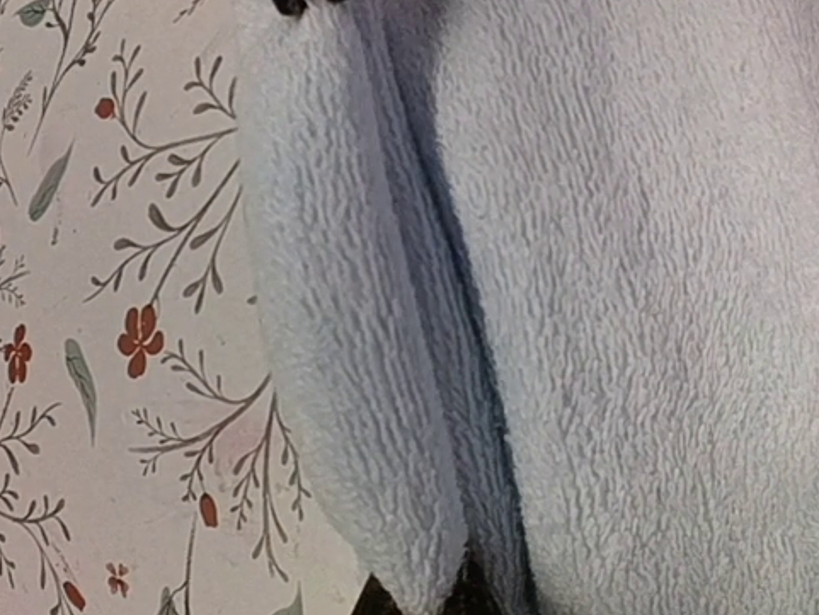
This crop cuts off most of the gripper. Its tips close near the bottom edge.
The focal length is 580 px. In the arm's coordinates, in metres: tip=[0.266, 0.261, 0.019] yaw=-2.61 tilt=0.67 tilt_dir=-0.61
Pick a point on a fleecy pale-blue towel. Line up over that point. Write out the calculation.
Fleecy pale-blue towel: pixel (607, 188)
Going straight down, the gripper lands at: (425, 584)
Error right in the image ≈ 0.034 m
Error up in the image ≈ 0.068 m
Image right, in the arm's axes = (cos(yaw), sin(yaw)) = (cos(-2.61), sin(-2.61)) = (-0.862, -0.507)
Image up, in the arm's axes = (-sin(yaw), cos(yaw)) = (0.507, -0.862)
Move = error right × image right + error up × image up = 0.034 × (-0.862, -0.507) + 0.068 × (0.507, -0.862) = (0.005, -0.076) m
Target = tip + move = (0.266, 0.261) + (0.005, -0.076) = (0.271, 0.185) m
Length of the move = √(0.005² + (-0.076)²) = 0.076 m
Lined up before the move (within 0.02 m)? 0.076 ≥ 0.02, so no
